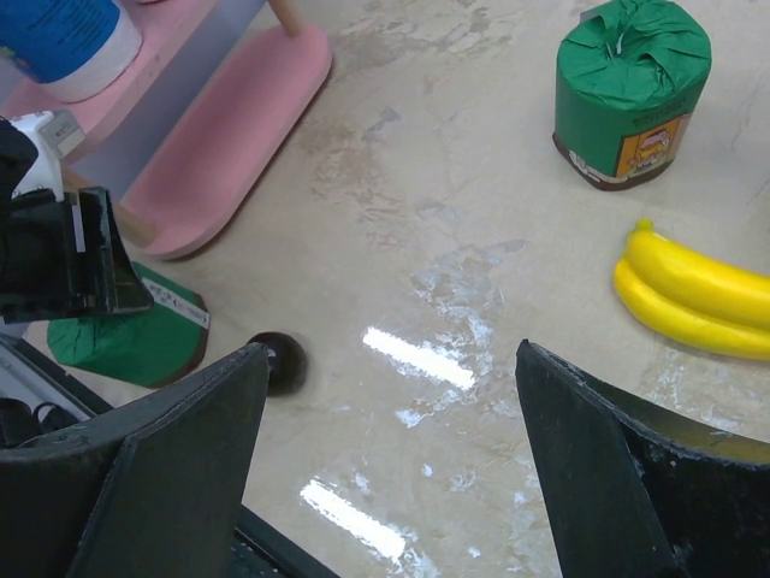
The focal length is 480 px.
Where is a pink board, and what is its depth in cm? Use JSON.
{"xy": [190, 189], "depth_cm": 60.2}
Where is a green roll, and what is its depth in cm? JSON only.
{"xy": [634, 63], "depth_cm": 36.2}
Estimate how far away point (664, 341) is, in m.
0.381
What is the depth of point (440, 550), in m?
0.370
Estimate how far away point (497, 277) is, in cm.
45.0
